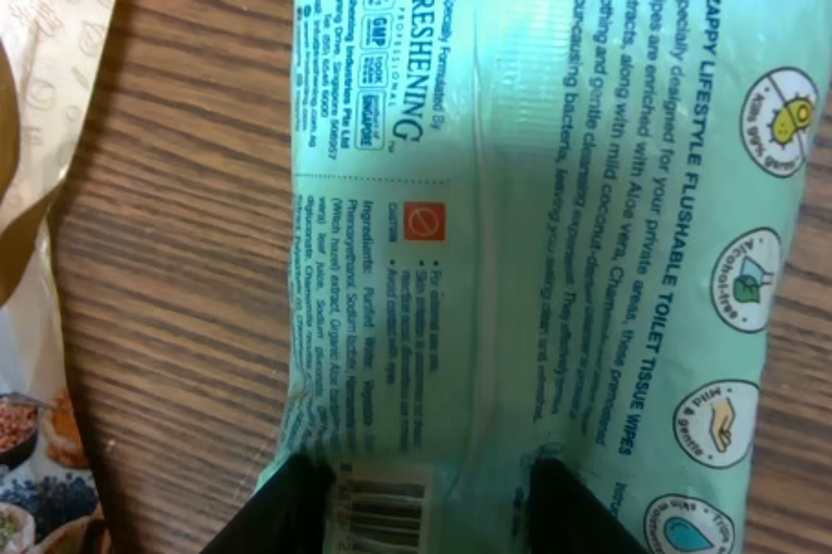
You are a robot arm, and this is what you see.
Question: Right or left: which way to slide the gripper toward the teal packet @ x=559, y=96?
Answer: Right, no doubt.

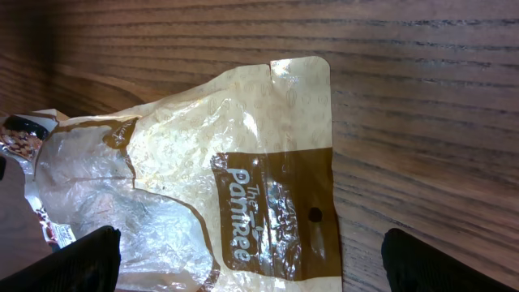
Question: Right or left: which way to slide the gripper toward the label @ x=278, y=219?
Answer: Right, no doubt.

